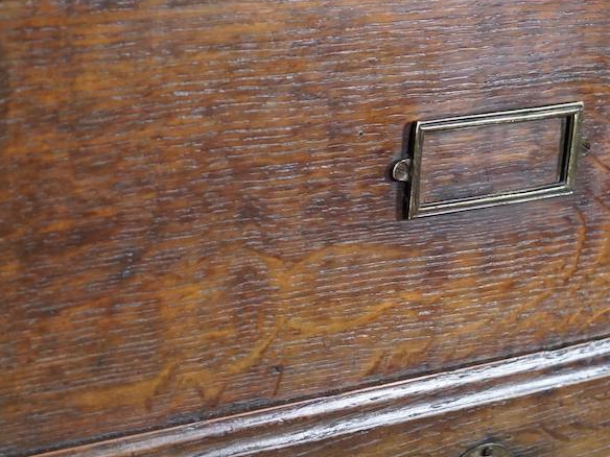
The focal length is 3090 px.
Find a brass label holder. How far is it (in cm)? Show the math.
Position in the image: (483, 122)
Edges: (394, 178), (582, 138)
Size in pixels = sqrt((582 - 394)^2 + (178 - 138)^2) = 192 px
Actual size ≈ 6.4 cm
Depth = focal length * actual size / size in pixels = 3090 * 6.4 / 192 = 103.0 cm
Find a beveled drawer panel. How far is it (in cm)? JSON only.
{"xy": [278, 98], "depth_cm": 97.8}
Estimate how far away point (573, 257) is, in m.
1.07
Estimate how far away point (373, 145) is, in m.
1.00
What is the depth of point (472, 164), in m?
1.03
